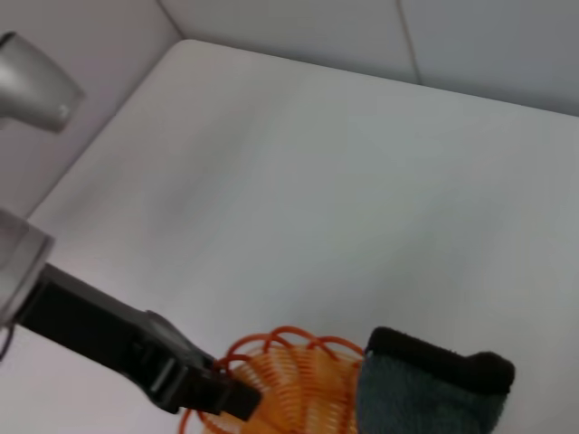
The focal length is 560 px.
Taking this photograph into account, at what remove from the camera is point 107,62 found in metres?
0.58

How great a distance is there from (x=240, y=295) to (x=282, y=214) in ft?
0.25

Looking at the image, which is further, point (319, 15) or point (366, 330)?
point (319, 15)

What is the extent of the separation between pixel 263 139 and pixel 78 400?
263mm

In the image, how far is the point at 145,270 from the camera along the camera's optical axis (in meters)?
0.48

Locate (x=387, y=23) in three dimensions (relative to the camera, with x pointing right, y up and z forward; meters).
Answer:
(0.091, 0.152, 0.455)

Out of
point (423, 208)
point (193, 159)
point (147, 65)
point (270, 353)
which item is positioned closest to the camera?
point (270, 353)

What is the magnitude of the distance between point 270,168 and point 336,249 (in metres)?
0.10

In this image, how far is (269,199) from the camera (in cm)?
47.4

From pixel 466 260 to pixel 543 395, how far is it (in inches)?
3.86

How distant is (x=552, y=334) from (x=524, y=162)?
0.431 feet

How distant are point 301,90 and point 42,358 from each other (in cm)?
32.0

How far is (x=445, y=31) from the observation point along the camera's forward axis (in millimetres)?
432

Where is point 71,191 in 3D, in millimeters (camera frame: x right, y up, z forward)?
(-194, 20, 542)

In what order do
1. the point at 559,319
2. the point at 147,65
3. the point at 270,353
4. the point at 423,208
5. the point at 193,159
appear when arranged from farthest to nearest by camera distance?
the point at 147,65, the point at 193,159, the point at 423,208, the point at 559,319, the point at 270,353

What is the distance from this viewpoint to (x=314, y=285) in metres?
0.43

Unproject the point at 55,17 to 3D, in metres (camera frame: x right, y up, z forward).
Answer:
(-0.201, 0.179, 0.522)

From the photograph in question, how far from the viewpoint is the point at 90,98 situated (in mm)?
581

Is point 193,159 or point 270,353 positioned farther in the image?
point 193,159

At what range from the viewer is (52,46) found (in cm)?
52.9

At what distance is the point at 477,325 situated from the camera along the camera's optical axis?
0.38 metres

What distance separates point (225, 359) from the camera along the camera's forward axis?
28.0 cm

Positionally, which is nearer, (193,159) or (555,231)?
(555,231)
